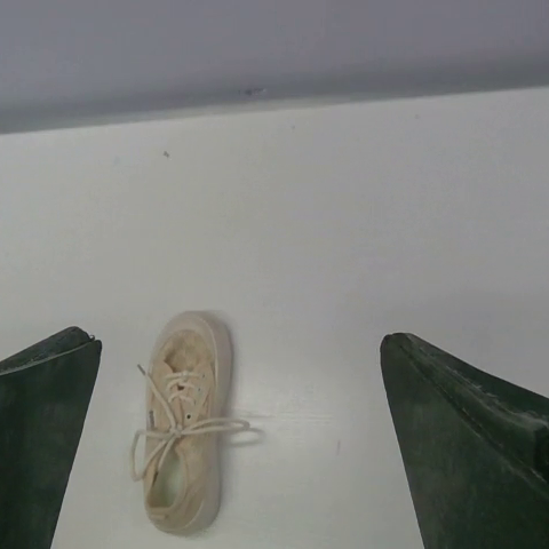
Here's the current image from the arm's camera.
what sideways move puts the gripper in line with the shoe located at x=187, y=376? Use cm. 6.4 left
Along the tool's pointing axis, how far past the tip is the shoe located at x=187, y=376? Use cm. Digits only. 18.7
